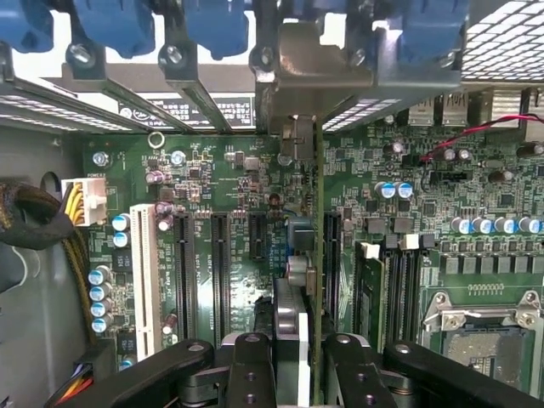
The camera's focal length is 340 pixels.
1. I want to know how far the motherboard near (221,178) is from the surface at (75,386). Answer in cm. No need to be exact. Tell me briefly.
Around 13cm.
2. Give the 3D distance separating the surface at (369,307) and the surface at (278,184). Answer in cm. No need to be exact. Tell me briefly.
Around 8cm.
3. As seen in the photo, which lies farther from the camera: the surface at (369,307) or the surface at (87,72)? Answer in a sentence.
The surface at (369,307), it's more distant.
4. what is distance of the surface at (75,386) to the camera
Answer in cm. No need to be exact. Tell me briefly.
Around 16cm.
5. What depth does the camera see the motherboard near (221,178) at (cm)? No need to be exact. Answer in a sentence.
It's 18cm away.
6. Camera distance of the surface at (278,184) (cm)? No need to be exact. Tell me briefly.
Estimated at 19cm.
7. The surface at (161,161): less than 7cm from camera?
no
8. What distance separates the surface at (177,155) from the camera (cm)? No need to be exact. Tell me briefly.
About 18cm from the camera.
